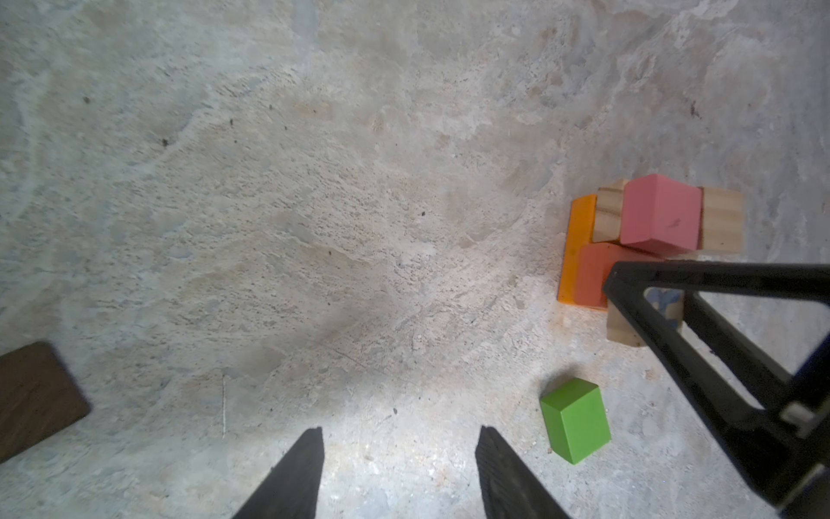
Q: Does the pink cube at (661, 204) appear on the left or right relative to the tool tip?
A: right
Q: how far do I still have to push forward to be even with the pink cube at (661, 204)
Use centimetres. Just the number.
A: 6.9
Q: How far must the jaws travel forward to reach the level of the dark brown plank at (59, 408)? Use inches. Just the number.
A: 0.5
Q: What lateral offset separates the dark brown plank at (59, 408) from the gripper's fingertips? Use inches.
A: left by 4.8
